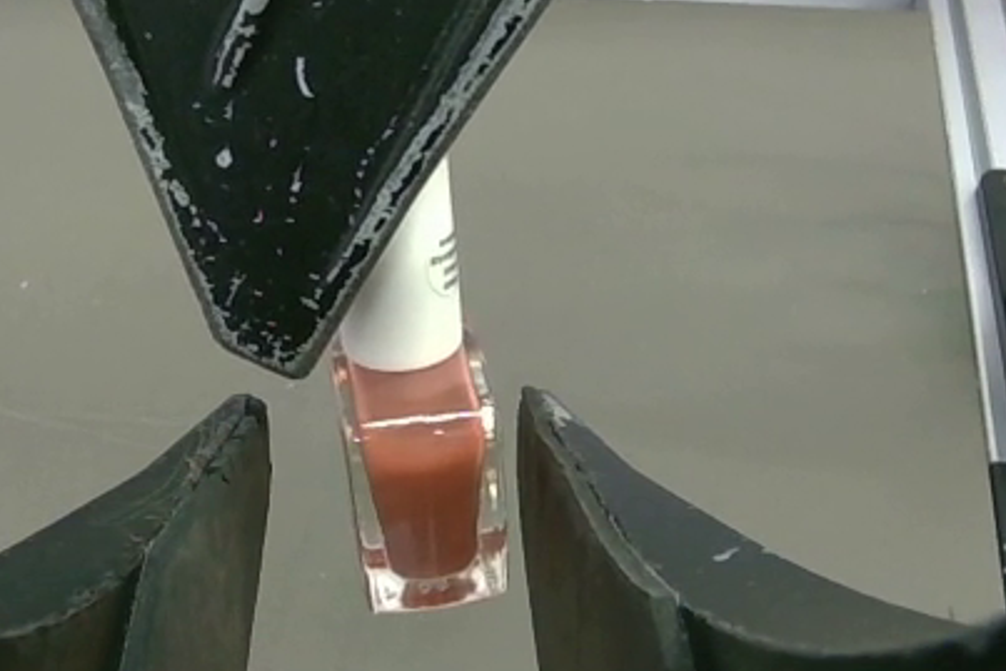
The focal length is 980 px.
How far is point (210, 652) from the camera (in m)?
0.11
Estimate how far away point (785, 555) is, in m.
0.38
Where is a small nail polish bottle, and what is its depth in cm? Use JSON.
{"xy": [405, 362], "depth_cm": 12.5}
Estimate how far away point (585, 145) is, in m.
0.56
